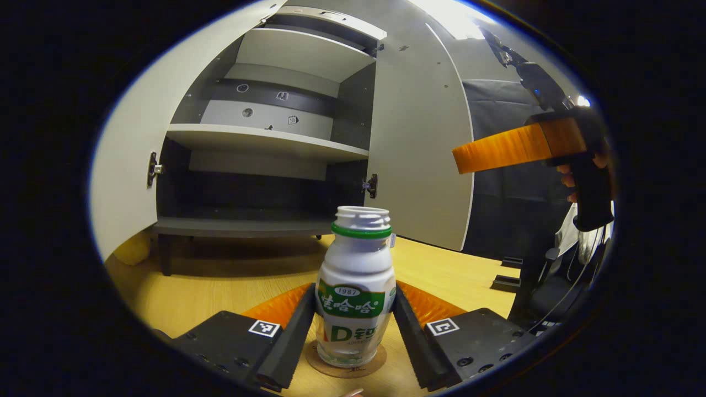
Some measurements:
Operator: Is pixel (245, 203) out past 39 cm from the camera? Yes or no?
Robot: yes
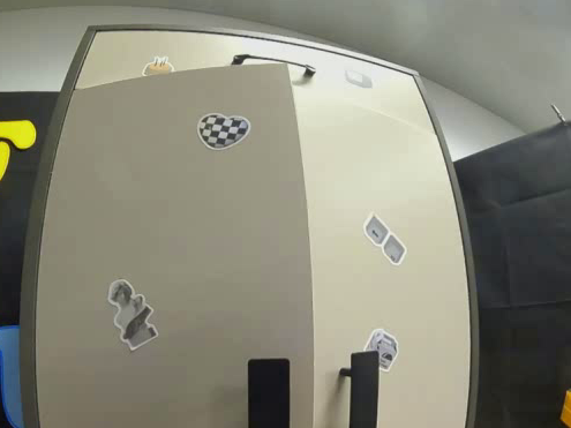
Operator: Is pixel (152, 286) out past 11 cm from the camera? Yes or no?
Robot: yes
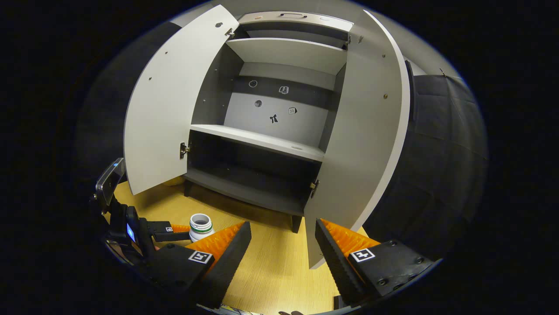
Operator: Is pixel (191, 154) out past 110 cm from the camera? Yes or no?
Robot: no
